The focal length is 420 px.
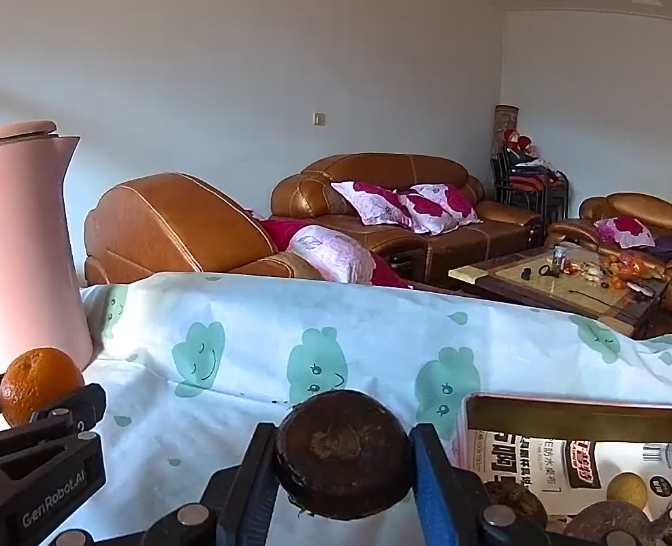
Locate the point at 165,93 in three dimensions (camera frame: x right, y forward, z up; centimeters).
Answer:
(-96.0, 208.8, 104.6)

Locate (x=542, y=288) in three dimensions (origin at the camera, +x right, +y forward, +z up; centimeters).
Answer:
(83.1, 153.9, -4.6)

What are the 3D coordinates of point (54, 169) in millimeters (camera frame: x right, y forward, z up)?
(-222, 272, 90)

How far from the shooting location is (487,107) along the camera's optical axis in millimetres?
4111

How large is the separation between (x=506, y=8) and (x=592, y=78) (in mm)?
1281

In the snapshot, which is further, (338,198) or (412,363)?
(338,198)

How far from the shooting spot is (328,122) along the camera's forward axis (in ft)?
9.439

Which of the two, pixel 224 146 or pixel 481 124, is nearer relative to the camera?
pixel 224 146

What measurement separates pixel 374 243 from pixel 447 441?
1844mm

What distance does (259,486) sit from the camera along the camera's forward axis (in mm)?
84

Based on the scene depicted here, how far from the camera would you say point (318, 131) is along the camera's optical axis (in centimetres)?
284.5

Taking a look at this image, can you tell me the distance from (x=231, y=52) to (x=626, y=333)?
8.201ft

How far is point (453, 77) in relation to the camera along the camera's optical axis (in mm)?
3641

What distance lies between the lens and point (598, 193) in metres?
3.614

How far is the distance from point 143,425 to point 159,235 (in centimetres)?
100.6

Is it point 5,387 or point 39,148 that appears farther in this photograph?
point 39,148

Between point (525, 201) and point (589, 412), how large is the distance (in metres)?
3.985

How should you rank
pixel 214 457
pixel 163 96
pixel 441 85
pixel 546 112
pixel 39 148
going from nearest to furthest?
pixel 214 457 → pixel 39 148 → pixel 163 96 → pixel 441 85 → pixel 546 112

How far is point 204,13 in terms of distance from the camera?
6.828ft

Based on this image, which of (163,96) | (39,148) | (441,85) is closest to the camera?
(39,148)

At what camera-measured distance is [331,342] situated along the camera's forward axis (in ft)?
0.950

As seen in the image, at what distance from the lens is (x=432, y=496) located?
8.3 centimetres

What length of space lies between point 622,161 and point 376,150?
2520 millimetres
